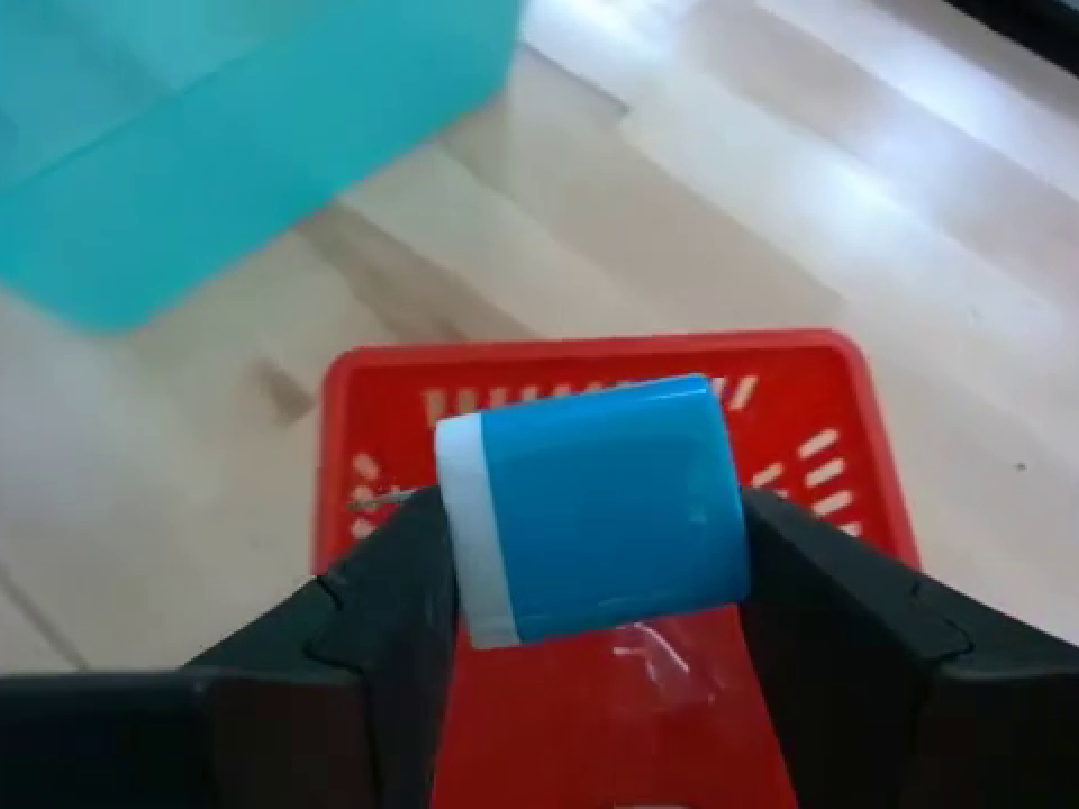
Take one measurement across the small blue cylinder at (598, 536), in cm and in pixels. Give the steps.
Physical size: about 3.0 cm
Opposite edges: (571, 396), (616, 626)
Size in the image = sqrt((616 - 571)^2 + (626 - 396)^2) = 234 px
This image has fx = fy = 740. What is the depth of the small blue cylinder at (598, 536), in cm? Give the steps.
Depth = focal length * physical size / size in the image = 740 * 3.0 / 234 = 9.5 cm
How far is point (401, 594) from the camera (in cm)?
7.1
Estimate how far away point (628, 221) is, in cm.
23.8
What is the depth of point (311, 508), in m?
0.197
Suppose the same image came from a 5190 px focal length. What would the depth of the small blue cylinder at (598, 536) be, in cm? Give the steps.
Depth = focal length * physical size / size in the image = 5190 * 3.0 / 234 = 66.5 cm
